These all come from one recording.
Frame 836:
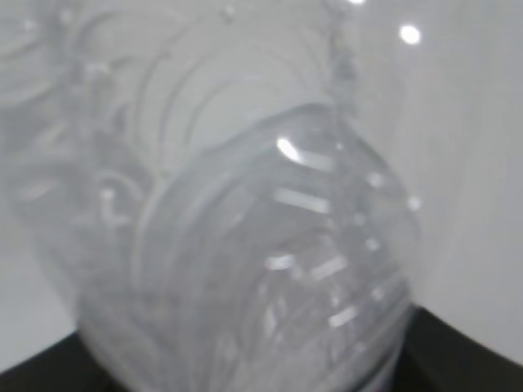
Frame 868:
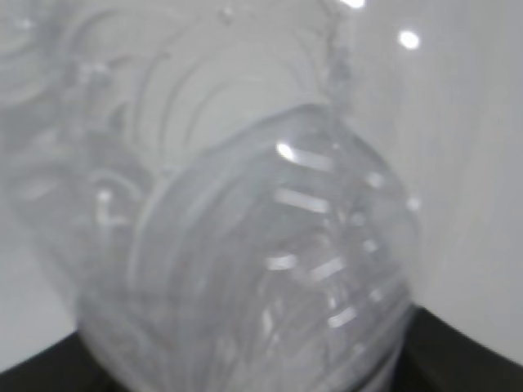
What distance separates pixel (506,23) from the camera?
around 13.5 inches

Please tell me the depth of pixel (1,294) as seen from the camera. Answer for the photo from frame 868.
around 10.1 inches

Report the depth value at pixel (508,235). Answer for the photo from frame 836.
around 12.2 inches

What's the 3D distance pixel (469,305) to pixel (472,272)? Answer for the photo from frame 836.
around 1.0 inches

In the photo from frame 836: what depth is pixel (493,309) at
around 11.8 inches

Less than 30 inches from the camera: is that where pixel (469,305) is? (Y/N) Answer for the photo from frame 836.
Y

